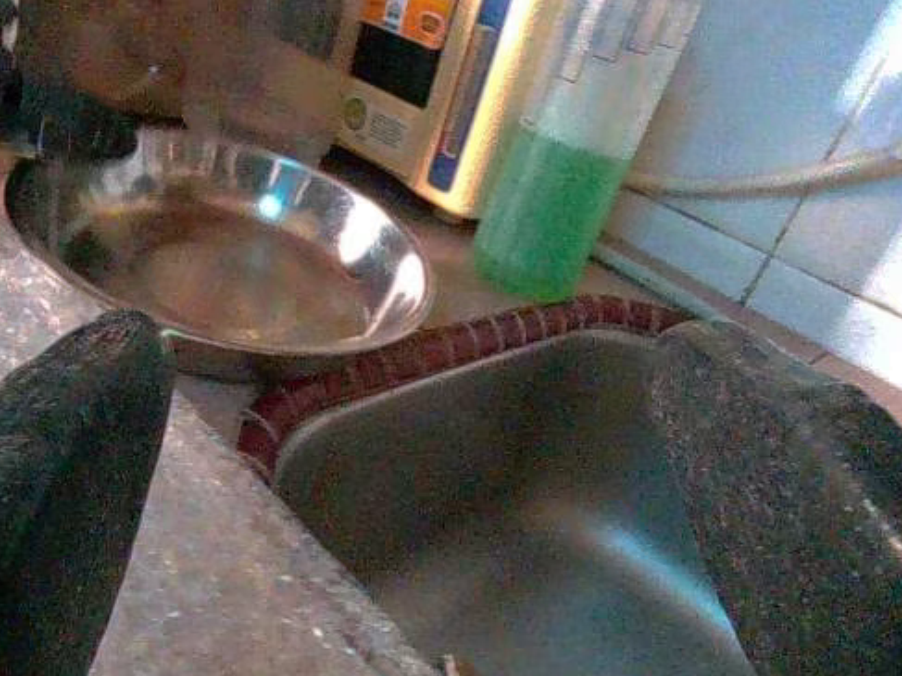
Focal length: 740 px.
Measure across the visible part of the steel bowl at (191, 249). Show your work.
Actual size ≈ 15.8 cm
Edge pixels: (8, 188), (419, 325)
Size in the image = sqrt((419 - 8)^2 + (325 - 188)^2) = 433 px
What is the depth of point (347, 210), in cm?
34.9
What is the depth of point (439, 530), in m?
0.386
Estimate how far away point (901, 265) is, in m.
0.416
